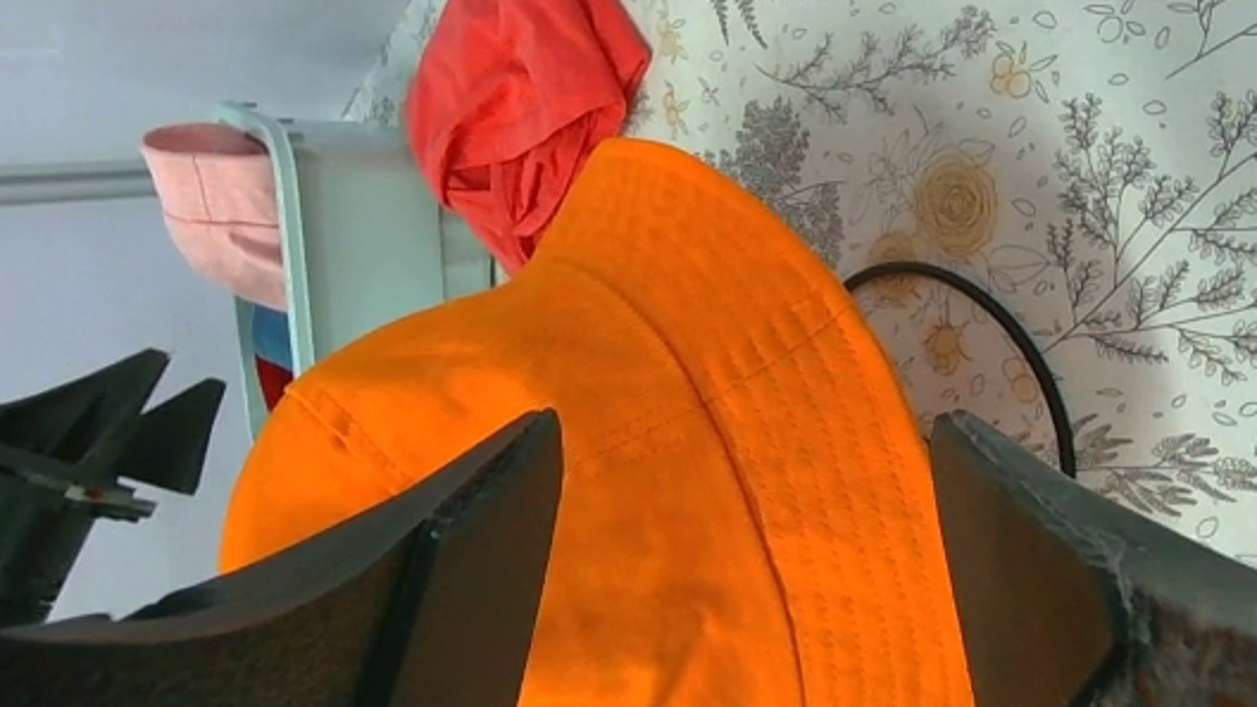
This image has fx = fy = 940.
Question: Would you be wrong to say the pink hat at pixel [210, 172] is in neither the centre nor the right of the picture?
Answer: no

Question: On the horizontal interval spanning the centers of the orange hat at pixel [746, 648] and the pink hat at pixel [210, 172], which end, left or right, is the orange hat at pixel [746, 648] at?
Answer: right

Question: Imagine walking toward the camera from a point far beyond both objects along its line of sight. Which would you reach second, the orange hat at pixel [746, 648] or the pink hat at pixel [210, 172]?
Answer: the orange hat

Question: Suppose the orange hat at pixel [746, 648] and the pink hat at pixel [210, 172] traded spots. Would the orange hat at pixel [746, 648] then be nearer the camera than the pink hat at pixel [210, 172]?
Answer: no

